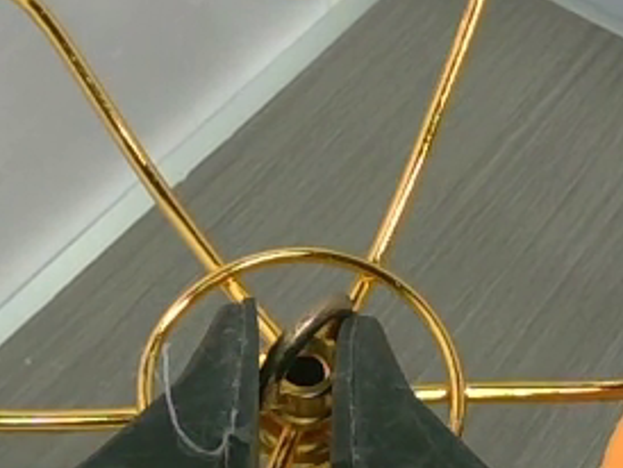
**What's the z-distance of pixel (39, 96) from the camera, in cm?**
47 centimetres

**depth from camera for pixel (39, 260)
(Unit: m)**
0.54 metres

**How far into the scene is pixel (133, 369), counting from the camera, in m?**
0.50 metres

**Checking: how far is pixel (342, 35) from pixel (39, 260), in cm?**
26 centimetres

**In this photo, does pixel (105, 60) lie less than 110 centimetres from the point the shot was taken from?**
yes

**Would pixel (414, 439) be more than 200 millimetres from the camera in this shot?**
no

